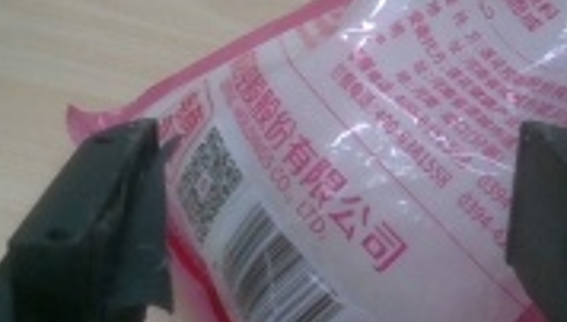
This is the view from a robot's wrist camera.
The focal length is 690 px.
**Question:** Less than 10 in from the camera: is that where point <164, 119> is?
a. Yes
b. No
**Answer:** a. Yes

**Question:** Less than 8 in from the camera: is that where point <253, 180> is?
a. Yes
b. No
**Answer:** a. Yes

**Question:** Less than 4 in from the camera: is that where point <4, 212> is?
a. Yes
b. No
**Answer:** b. No

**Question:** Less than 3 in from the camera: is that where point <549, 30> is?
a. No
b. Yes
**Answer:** a. No

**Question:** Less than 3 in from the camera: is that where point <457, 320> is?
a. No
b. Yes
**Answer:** a. No

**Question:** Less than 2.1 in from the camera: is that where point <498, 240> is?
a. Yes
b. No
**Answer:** b. No

